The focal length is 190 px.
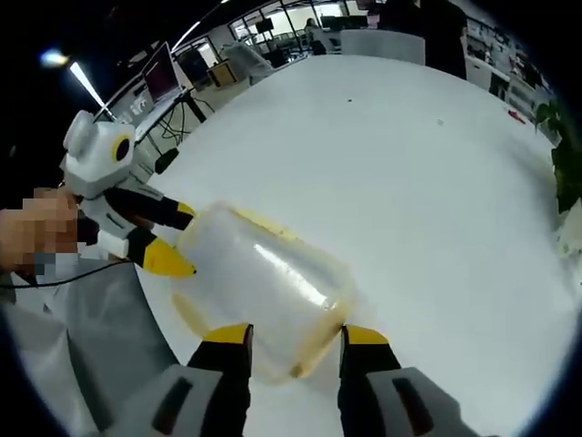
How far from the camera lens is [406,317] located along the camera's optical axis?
0.505 ft

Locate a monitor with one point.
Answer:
[159,78]

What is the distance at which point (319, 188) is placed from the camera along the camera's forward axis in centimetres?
25.9

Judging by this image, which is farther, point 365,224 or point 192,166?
point 192,166

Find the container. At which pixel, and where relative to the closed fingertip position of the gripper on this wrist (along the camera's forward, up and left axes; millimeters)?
(265, 273), offset (90, 6, 43)

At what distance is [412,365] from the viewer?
5.01 inches

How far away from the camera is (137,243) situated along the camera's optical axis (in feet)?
0.399

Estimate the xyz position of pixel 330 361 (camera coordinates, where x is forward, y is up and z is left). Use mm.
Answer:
(157, -131, -39)

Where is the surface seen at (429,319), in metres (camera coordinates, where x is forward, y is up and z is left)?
(0.143, -0.090, -0.141)

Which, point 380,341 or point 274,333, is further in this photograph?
point 274,333

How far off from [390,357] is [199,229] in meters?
0.304

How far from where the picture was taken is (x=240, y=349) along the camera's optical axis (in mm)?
72

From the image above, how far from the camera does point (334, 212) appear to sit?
9.23 inches

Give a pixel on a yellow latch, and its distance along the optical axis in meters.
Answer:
[318,341], 0.169 meters

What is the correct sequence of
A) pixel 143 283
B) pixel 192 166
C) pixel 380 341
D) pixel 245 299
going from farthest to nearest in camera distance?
pixel 192 166 > pixel 143 283 > pixel 245 299 > pixel 380 341

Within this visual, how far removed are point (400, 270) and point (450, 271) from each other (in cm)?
6.4

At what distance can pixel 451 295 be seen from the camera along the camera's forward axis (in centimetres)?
14.4

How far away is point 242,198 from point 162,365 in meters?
0.308

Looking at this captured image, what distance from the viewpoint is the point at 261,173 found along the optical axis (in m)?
0.310

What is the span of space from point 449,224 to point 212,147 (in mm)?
513
